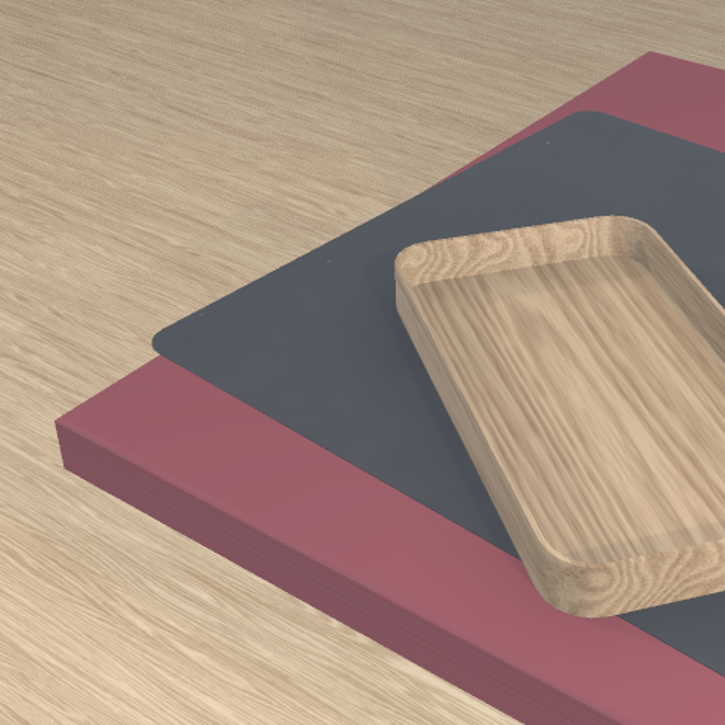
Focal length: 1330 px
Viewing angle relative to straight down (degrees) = 56
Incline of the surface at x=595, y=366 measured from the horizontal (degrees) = 0
